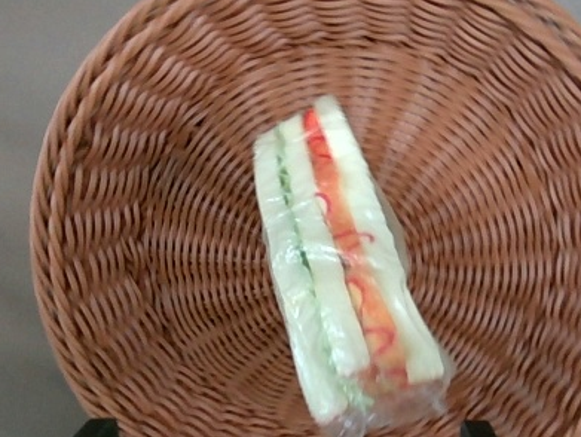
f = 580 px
How much distance lies between the sandwich at (x=341, y=275) and the basket at (x=526, y=177), point to point? A rough figure will do. Spell it out. one hundred thirty millimetres
How much distance lies between the spot at pixel (x=110, y=140) and the spot at pixel (x=318, y=248), point to point? A rough figure will do. Spell it out. one hundred twenty-three millimetres
How much distance lies between the spot at pixel (x=250, y=176) and the spot at pixel (x=37, y=293), point to point? A rough figure will do. Spell it out. one hundred eighteen millimetres
How much distance lies between the spot at pixel (x=109, y=173) and the spot at pixel (x=300, y=306), point to point? A rough figure will do. Spell it out. one hundred thirty-five millimetres
Quick one: depth of the sandwich at (x=341, y=275)? A rough figure will do. Spell it out. two hundred sixteen millimetres
Would the spot at pixel (x=300, y=306) be farther from the viewpoint than the spot at pixel (x=110, y=140)? no
the depth at the spot at pixel (x=63, y=342)? A rough figure will do. Spell it out. two hundred ninety-one millimetres
